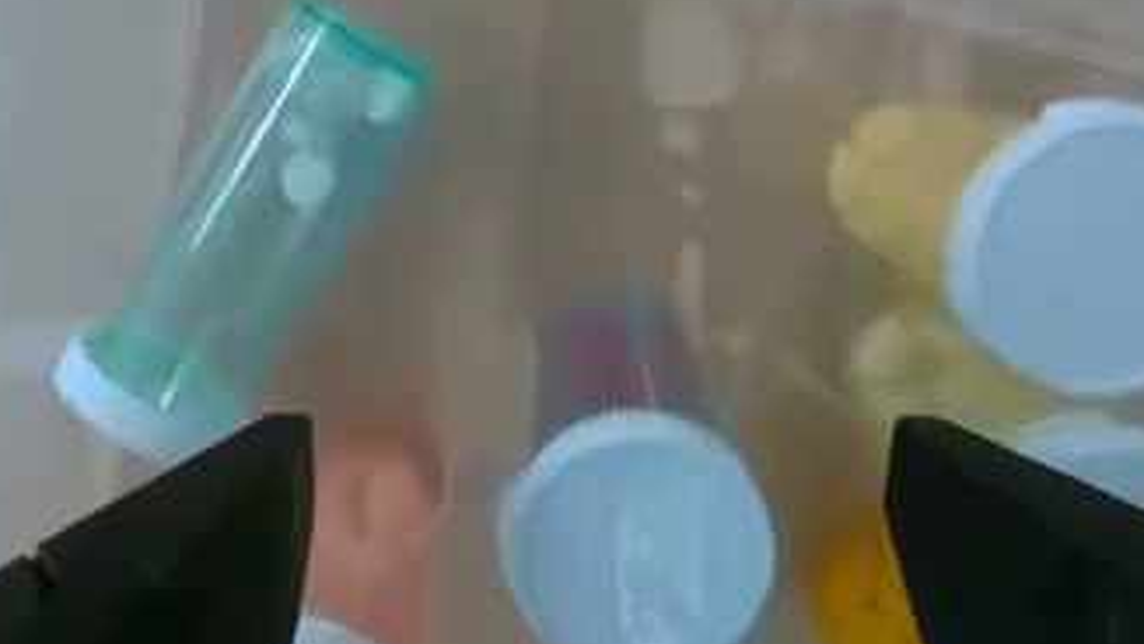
Does the teal bottle measure less than 2 inches from side to side? Yes
For the teal bottle and the white cap, which is farther from the camera? Answer in a sentence. The teal bottle sits farther back.
